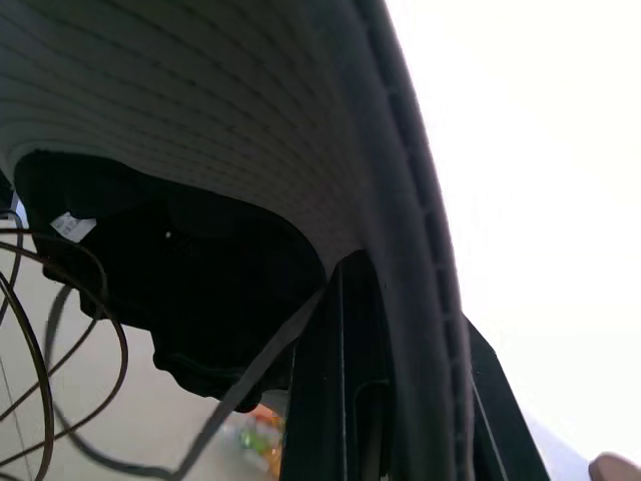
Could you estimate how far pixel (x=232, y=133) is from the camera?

9.5 centimeters

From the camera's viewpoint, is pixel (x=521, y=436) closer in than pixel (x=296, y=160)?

yep

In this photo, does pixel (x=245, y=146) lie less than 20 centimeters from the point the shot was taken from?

yep

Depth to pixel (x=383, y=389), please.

6.5 centimeters

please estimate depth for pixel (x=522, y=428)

6.2 centimeters

